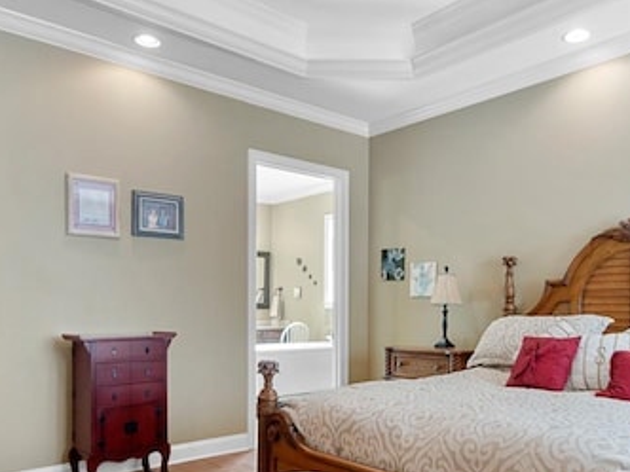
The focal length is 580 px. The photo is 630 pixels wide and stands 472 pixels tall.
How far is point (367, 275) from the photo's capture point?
5500 mm

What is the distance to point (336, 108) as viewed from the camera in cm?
523

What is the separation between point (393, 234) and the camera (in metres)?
5.32

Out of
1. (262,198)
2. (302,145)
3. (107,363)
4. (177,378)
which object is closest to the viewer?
(107,363)

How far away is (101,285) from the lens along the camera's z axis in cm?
402

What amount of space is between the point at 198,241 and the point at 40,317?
1182mm

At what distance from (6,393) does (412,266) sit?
3.15 meters

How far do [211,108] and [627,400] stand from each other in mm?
3540

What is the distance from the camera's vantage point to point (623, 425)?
1.86 m

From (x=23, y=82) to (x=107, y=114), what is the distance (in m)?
0.49

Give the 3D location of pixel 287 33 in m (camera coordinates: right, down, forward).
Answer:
(-0.17, -1.42, 4.35)

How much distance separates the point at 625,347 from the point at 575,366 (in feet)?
0.87

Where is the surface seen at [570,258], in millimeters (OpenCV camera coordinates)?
(1778, 157, 3850)

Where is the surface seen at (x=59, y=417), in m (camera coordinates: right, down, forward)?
(-1.59, 1.16, 3.77)

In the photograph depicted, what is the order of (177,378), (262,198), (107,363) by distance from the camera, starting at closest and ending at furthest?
1. (107,363)
2. (177,378)
3. (262,198)

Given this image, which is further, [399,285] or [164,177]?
[399,285]

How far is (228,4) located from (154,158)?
115 cm

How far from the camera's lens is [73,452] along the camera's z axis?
369 cm

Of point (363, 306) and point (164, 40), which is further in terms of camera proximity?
point (363, 306)

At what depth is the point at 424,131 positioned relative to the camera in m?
5.14

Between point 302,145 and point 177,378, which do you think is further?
point 302,145

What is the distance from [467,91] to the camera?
4.69 m

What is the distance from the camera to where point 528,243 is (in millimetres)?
4154
